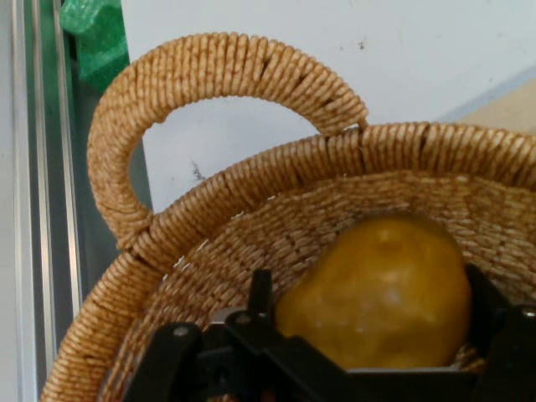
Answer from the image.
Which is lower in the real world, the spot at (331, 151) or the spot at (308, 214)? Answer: spot at (308, 214)
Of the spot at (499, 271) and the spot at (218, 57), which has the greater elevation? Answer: spot at (218, 57)
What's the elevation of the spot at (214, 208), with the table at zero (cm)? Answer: 9.2
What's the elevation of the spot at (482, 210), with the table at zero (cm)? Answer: 5.7
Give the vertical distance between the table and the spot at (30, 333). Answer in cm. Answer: 0.0
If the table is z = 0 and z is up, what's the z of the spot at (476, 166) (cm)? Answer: 8.6
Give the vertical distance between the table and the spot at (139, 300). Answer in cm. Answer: 8.7
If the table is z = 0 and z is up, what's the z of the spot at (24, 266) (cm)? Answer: 0.0
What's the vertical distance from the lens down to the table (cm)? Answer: 24.8
